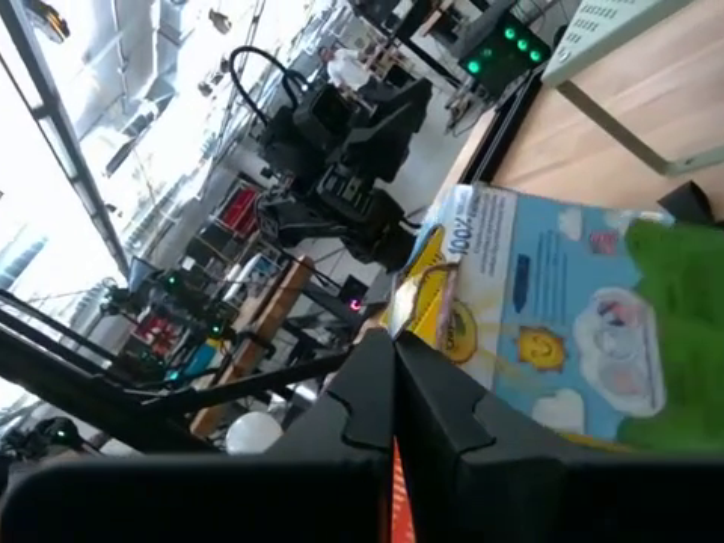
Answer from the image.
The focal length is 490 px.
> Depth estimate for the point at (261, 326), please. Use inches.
71
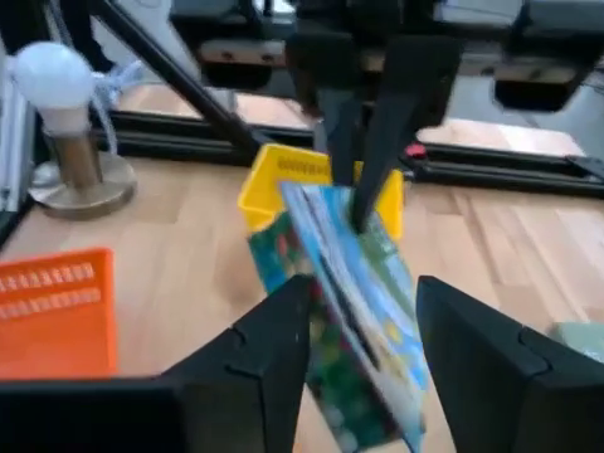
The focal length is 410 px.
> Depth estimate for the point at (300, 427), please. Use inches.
12
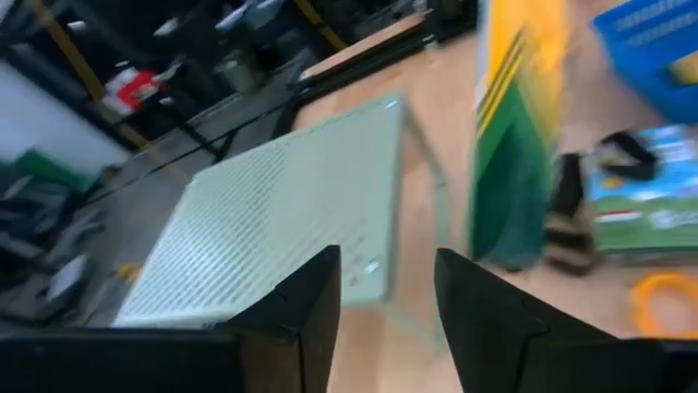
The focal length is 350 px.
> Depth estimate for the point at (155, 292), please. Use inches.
14
